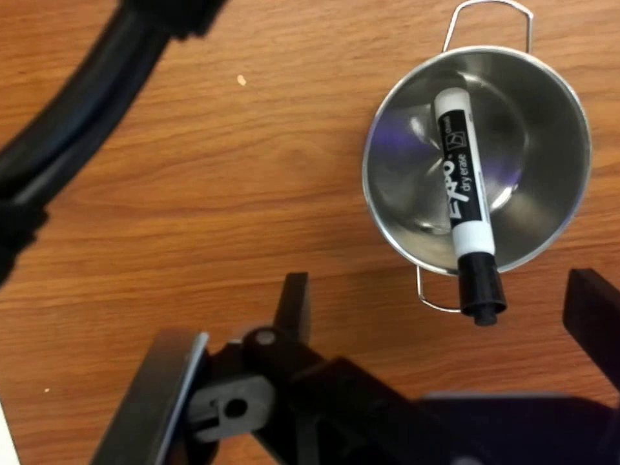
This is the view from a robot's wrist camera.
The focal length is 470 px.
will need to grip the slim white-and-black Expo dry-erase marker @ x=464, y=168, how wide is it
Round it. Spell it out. two centimetres
